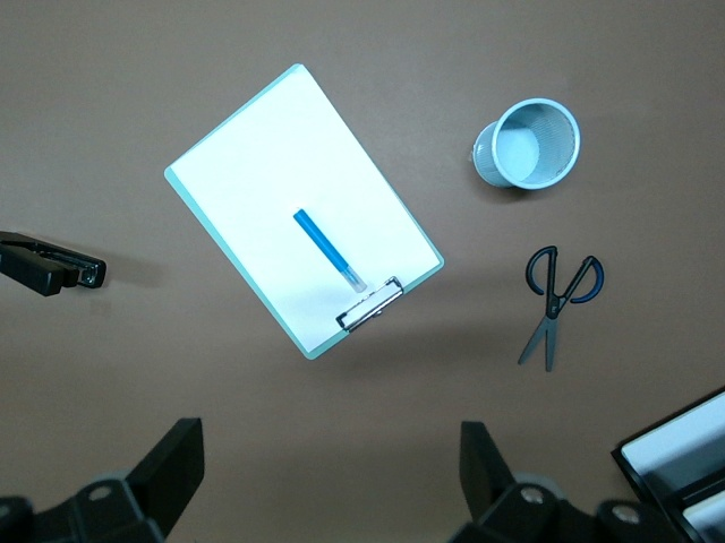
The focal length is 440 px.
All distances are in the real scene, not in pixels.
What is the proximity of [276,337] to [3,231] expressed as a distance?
0.386 meters

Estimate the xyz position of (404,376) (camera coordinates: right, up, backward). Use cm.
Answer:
(5.3, -13.6, -58.2)

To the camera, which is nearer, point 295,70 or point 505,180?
point 505,180

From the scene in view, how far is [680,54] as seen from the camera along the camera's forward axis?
1.688 feet

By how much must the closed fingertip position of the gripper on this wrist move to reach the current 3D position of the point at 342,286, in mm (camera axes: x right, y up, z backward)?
(-18, 43, -402)

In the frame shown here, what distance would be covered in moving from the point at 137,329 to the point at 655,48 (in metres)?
0.738

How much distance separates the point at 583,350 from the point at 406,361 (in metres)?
0.232

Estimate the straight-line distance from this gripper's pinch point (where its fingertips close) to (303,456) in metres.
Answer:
0.486

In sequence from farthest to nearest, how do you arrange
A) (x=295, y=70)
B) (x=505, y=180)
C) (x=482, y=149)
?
(x=295, y=70)
(x=482, y=149)
(x=505, y=180)

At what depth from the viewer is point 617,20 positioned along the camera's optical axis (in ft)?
1.677

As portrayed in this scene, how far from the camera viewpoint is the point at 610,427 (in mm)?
581

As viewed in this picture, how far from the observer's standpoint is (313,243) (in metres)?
0.560

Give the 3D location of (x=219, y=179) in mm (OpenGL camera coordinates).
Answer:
(-184, 119, -553)

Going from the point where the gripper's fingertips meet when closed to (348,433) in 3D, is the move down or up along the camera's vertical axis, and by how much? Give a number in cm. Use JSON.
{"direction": "down", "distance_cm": 15.9}

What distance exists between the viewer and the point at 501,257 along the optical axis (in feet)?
1.823

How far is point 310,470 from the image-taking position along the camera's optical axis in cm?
60.6

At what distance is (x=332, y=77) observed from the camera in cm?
53.2

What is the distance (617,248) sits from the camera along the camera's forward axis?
549 mm

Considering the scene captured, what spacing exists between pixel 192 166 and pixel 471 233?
0.363 meters

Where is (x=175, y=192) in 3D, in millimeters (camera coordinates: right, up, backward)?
(-243, 103, -558)

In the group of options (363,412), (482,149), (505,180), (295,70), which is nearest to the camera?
(505,180)

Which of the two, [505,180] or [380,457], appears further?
[380,457]

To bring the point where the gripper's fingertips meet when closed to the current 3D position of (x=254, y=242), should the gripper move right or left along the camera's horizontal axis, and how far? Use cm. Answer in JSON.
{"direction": "left", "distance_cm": 13.1}

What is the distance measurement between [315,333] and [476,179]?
11.15 inches

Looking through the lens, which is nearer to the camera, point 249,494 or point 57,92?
point 57,92

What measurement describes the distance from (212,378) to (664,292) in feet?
1.974

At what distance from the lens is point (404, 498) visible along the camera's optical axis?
23.90 inches
